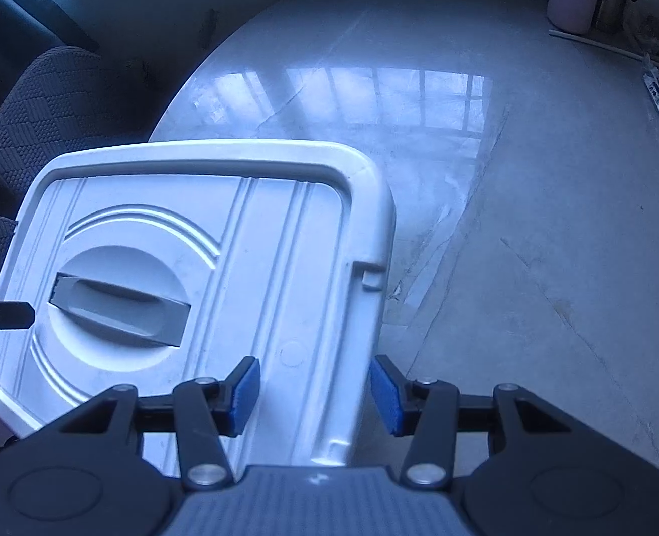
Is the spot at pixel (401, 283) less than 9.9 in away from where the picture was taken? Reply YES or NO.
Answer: NO.
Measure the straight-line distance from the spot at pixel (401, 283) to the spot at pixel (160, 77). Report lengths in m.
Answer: 0.733 m.
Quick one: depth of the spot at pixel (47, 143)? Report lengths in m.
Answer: 0.572 m.
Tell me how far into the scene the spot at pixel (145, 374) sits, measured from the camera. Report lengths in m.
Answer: 0.167 m.
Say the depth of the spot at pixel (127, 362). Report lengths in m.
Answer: 0.173 m.
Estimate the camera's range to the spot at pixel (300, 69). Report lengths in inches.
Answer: 18.2 in.
